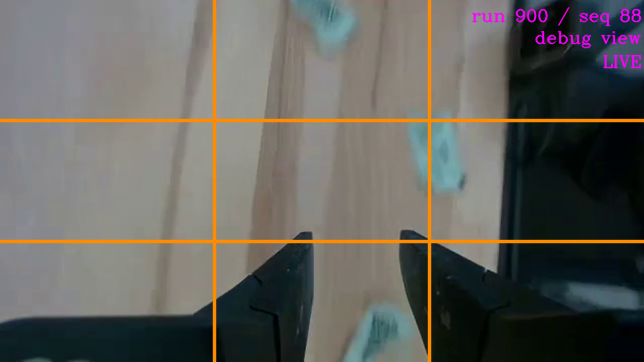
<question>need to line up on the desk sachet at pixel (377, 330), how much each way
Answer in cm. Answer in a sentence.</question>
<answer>Getting the TCP in line with the desk sachet at pixel (377, 330) takes 2.6 centimeters right and 11.3 centimeters down.</answer>
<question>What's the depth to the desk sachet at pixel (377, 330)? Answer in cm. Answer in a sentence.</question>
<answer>Seen from the camera, the desk sachet at pixel (377, 330) lies at a depth of 22.0 centimeters.</answer>
